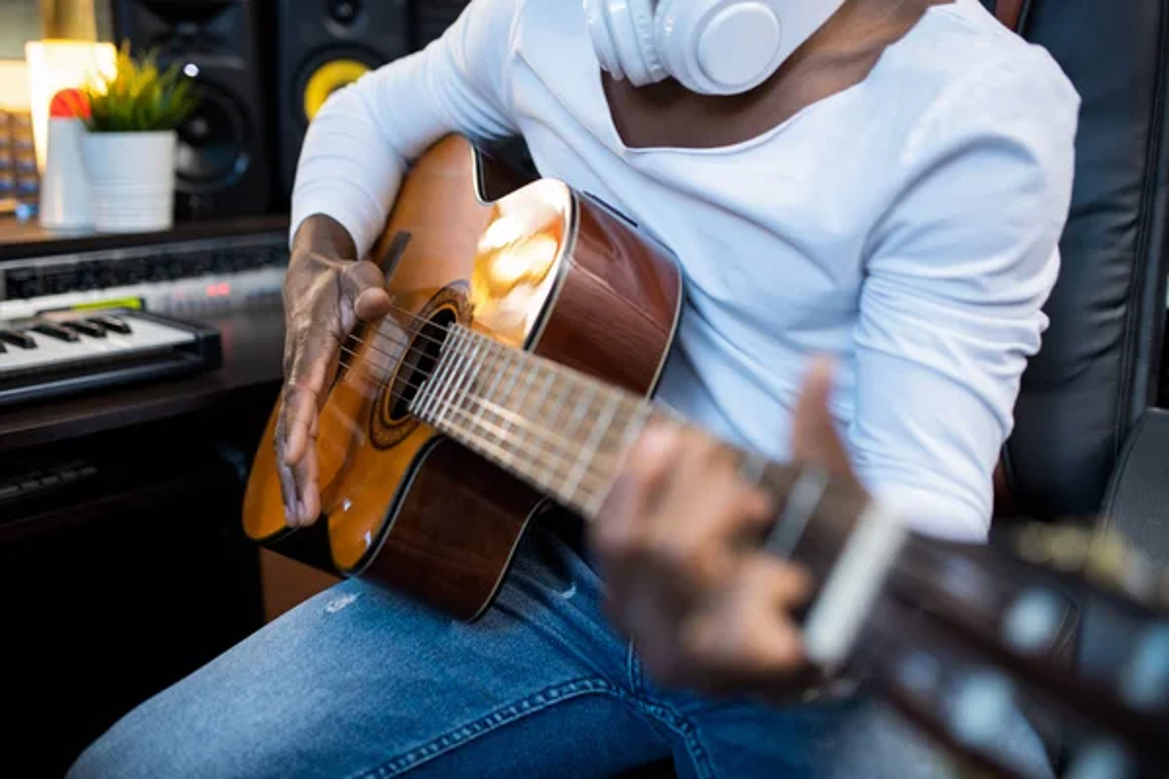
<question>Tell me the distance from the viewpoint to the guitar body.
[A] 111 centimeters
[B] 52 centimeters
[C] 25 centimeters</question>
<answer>[A] 111 centimeters</answer>
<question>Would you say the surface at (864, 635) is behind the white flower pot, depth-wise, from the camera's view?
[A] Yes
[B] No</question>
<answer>[B] No</answer>
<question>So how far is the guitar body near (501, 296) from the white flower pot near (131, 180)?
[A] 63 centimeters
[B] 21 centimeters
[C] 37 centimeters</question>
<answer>[A] 63 centimeters</answer>
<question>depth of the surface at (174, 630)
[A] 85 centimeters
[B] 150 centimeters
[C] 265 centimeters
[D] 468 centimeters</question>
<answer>[B] 150 centimeters</answer>
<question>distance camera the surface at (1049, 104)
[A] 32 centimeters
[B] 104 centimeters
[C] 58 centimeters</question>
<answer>[B] 104 centimeters</answer>
